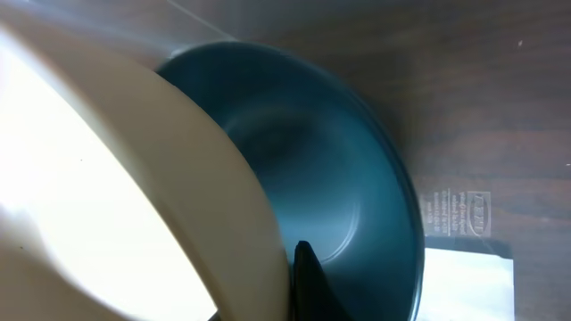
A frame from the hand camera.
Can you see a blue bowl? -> Yes
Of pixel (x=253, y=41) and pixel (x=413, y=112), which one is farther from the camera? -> pixel (x=253, y=41)
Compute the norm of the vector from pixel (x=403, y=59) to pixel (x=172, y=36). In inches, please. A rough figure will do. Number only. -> 7
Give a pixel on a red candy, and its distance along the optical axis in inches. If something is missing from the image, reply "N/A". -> N/A
